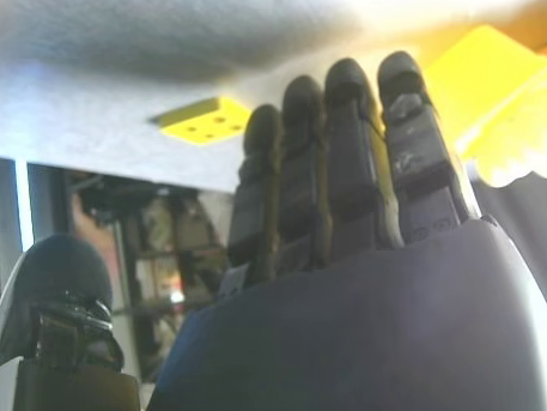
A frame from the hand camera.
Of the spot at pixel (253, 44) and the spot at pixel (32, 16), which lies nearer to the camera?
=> spot at pixel (32, 16)
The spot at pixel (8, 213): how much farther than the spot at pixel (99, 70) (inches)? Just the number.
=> 7.0
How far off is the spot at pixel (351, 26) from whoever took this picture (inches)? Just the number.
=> 6.4
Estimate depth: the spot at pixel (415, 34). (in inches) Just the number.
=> 6.9
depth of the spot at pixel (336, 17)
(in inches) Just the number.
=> 6.0
